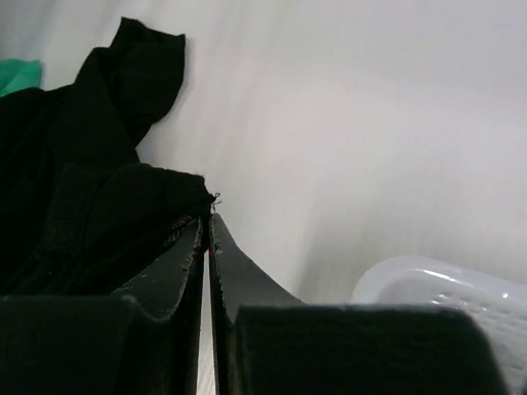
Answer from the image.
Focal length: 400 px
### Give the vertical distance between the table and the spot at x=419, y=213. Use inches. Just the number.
0.0

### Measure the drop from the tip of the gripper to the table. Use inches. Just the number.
8.8

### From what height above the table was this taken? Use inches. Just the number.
14.4

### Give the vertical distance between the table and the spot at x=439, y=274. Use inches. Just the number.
4.1

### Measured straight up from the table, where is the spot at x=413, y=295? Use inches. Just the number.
3.8

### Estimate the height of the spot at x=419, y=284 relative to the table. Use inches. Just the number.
4.0

